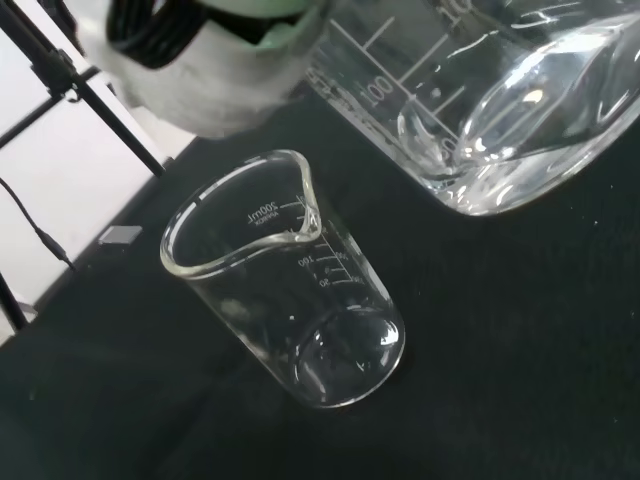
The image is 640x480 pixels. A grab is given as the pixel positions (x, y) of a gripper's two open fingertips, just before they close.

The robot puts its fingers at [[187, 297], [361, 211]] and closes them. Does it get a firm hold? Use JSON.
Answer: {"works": true}

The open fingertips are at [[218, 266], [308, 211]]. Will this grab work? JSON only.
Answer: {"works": false, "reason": "too_narrow"}

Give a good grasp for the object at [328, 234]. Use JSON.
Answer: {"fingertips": [[179, 322], [356, 193]]}

